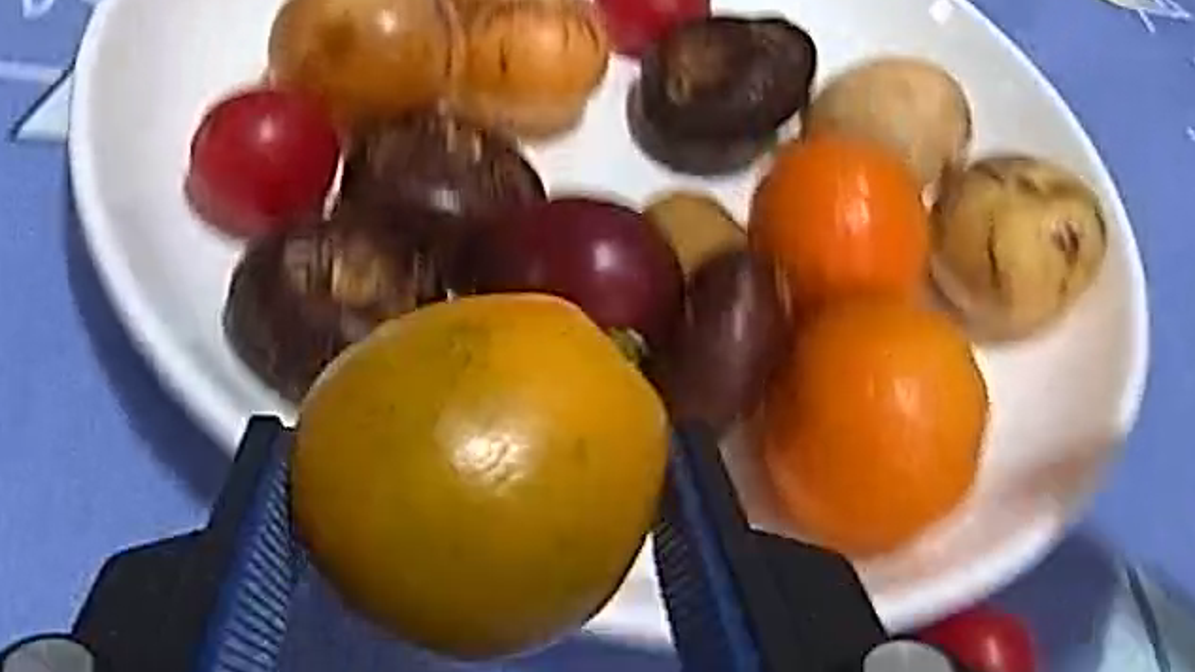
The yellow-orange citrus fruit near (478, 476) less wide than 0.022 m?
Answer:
No.
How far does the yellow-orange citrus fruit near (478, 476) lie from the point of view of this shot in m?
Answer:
About 0.101 m.
